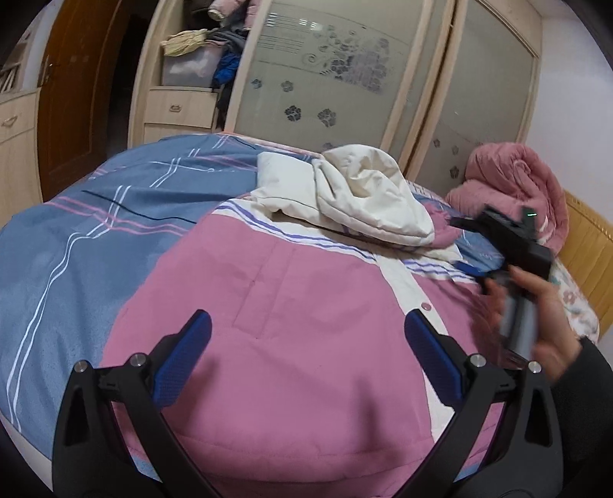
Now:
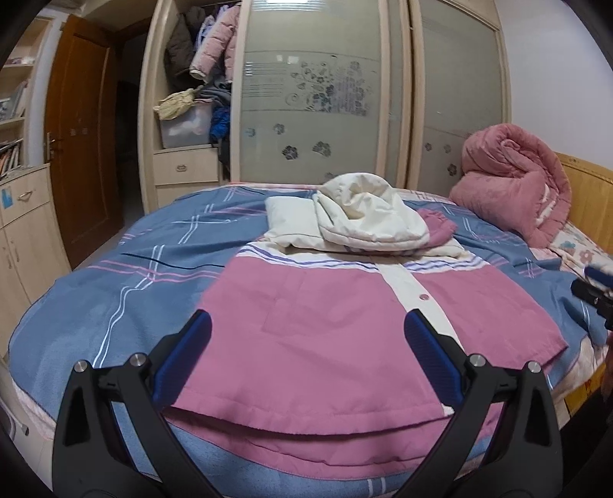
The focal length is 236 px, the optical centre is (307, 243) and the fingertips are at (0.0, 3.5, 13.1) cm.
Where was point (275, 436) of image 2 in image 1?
[242, 480]
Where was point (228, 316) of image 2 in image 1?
[187, 294]
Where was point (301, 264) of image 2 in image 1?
[289, 236]
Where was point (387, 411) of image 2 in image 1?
[379, 451]
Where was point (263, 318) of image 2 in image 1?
[235, 307]
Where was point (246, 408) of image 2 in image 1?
[204, 448]
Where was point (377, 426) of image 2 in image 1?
[367, 470]
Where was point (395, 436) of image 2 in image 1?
[381, 477]
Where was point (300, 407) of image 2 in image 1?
[275, 445]
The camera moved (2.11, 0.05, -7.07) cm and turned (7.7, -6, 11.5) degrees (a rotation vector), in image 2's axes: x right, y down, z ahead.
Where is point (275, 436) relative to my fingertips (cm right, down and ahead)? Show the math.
In image 1: (242, 480)
Lens distortion: too large to triangulate
Depth by eye ≈ 14.0 cm
Right of the camera ≈ -2.5 cm
Down from the camera ≈ 15.4 cm
Offset = (right, down, depth) − fingertips = (-2.5, 15.4, 14.0) − (0.0, 3.5, 13.1) = (-2.5, 11.9, 0.9) cm
If I closed now, would that point be between the fingertips? no
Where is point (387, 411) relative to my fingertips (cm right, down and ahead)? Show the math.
In image 1: (379, 451)
Lens distortion: too large to triangulate
Depth by eye ≈ 15.3 cm
Right of the camera ≈ 6.8 cm
Down from the camera ≈ 14.2 cm
Offset = (right, down, depth) − fingertips = (6.8, 14.2, 15.3) − (0.0, 3.5, 13.1) = (6.8, 10.7, 2.2) cm
If I closed now, would that point be between the fingertips? no
